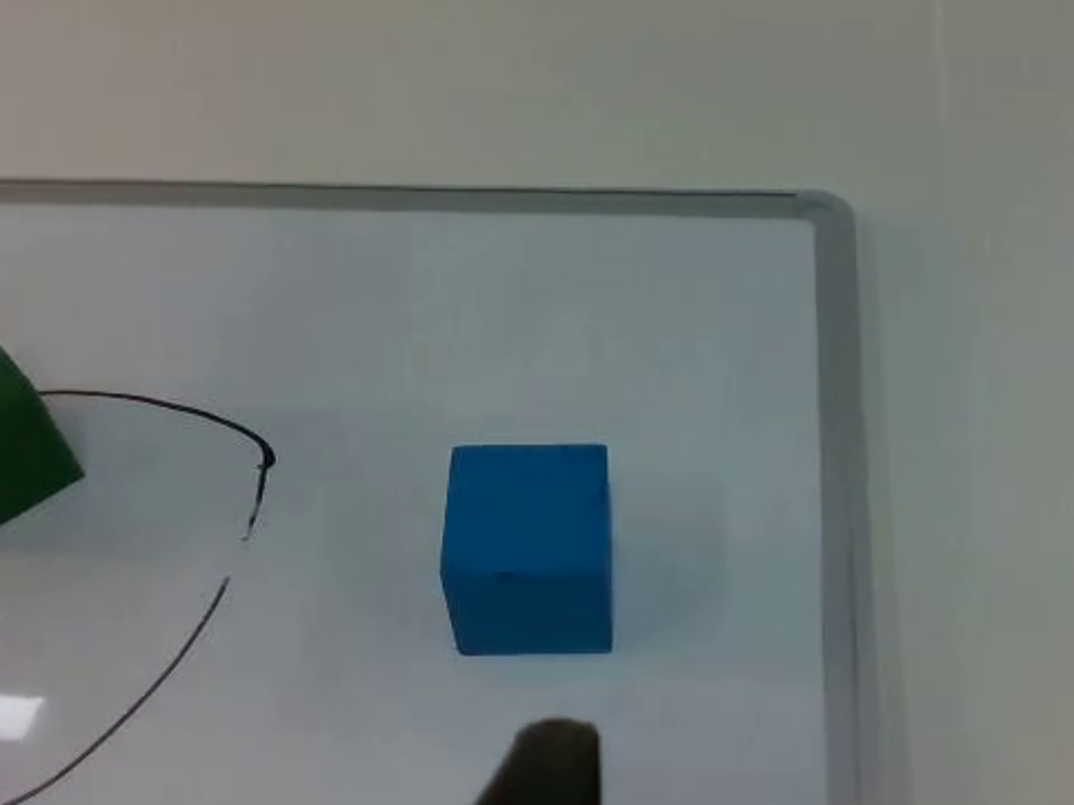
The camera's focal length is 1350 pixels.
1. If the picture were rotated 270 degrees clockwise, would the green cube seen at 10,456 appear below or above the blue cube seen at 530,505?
below
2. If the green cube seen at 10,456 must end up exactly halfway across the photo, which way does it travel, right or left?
right
